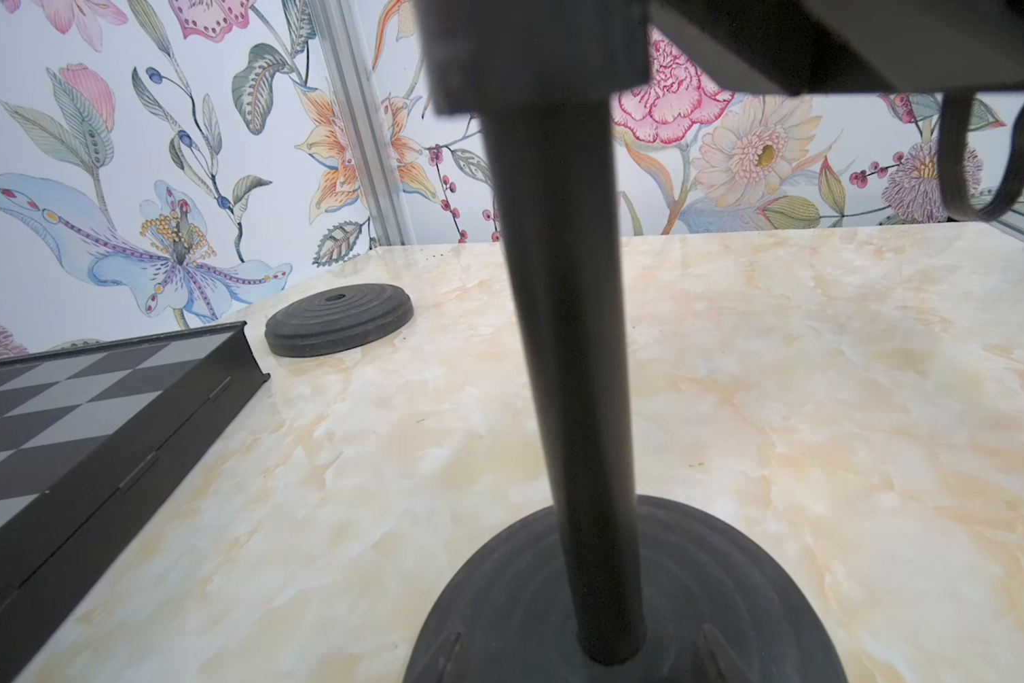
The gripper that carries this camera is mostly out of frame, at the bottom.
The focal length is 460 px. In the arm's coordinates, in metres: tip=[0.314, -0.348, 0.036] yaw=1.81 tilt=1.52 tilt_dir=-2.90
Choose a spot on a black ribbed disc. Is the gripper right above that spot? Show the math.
Black ribbed disc: at (340, 318)
Spot straight below the gripper: (581, 656)
Error right in the picture ≈ -0.184 m
Error up in the picture ≈ 0.268 m
Picture right, in the arm's axes = (cos(yaw), sin(yaw)) = (cos(1.81), sin(1.81)) = (-0.237, 0.972)
Picture up, in the arm's axes = (-sin(yaw), cos(yaw)) = (-0.972, -0.237)
Move = error right × picture right + error up × picture up = -0.184 × (-0.237, 0.972) + 0.268 × (-0.972, -0.237) = (-0.217, -0.242) m
Target = tip + move = (0.314, -0.348) + (-0.217, -0.242) = (0.097, -0.590) m
Length of the move = √((-0.217)² + (-0.242)²) = 0.325 m
Lined up (within 0.02 m)? 0.325 ≥ 0.02, so no
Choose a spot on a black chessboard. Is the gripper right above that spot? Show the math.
Black chessboard: at (73, 434)
Spot straight below the gripper: (581, 656)
Error right in the picture ≈ -0.215 m
Error up in the picture ≈ 0.102 m
Picture right, in the arm's axes = (cos(yaw), sin(yaw)) = (cos(1.81), sin(1.81)) = (-0.237, 0.972)
Picture up, in the arm's axes = (-sin(yaw), cos(yaw)) = (-0.972, -0.237)
Move = error right × picture right + error up × picture up = -0.215 × (-0.237, 0.972) + 0.102 × (-0.972, -0.237) = (-0.048, -0.233) m
Target = tip + move = (0.314, -0.348) + (-0.048, -0.233) = (0.266, -0.581) m
Length of the move = √((-0.048)² + (-0.233)²) = 0.238 m
Lined up (within 0.02 m)? 0.238 ≥ 0.02, so no
